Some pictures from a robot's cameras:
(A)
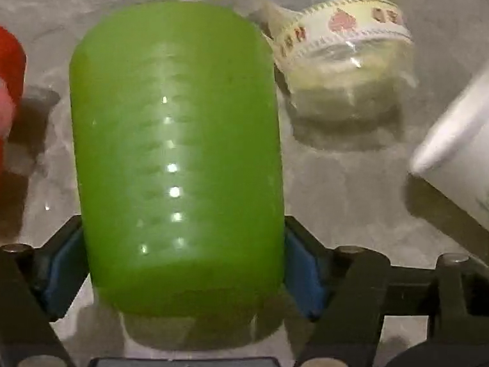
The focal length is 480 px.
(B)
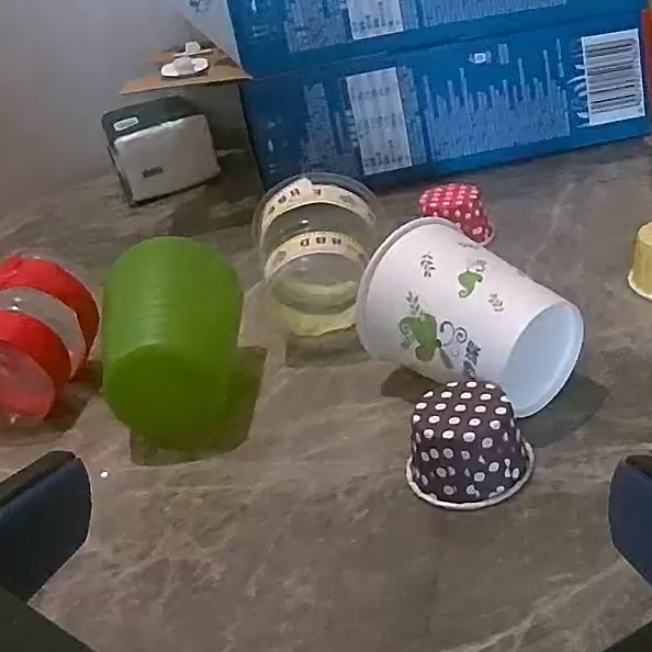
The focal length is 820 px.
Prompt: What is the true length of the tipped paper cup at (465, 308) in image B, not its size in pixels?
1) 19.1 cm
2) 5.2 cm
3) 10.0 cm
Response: 3

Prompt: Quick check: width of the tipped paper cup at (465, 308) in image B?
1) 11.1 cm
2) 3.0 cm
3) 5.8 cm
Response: 3

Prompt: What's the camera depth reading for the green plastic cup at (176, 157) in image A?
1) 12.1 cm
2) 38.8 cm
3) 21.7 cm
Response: 1

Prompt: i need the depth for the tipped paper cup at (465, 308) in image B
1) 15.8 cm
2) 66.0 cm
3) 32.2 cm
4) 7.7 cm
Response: 3

